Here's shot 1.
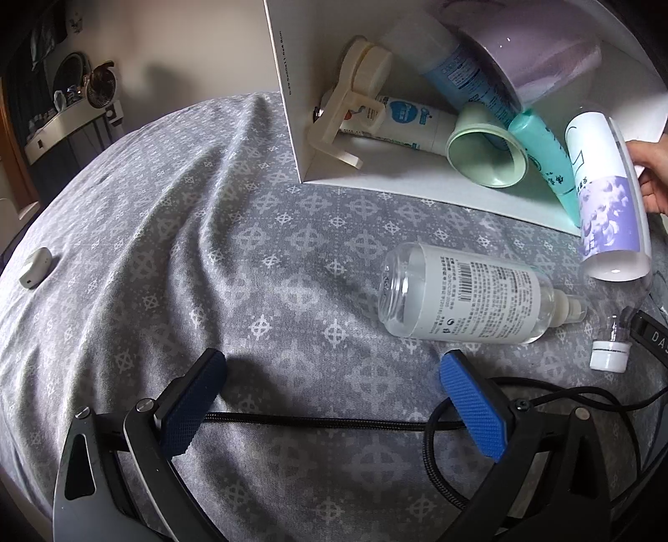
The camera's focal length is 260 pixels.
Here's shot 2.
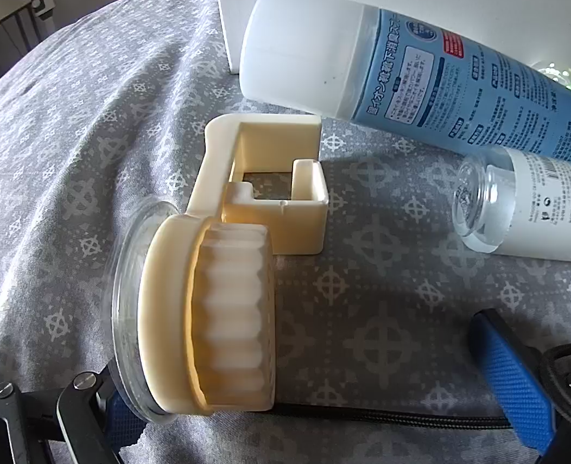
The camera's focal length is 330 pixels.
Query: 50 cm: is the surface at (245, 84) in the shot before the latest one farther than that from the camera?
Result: yes
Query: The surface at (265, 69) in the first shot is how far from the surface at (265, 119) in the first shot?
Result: 96.7 cm
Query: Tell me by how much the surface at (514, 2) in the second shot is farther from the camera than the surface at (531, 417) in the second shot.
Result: 8.1 cm
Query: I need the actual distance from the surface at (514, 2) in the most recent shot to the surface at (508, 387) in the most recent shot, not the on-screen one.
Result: 21.8 cm
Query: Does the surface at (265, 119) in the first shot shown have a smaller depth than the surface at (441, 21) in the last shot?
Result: no
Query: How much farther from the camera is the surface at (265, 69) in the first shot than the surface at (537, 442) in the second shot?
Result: 77.5 cm
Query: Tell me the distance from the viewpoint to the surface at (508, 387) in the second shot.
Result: 7.0 cm
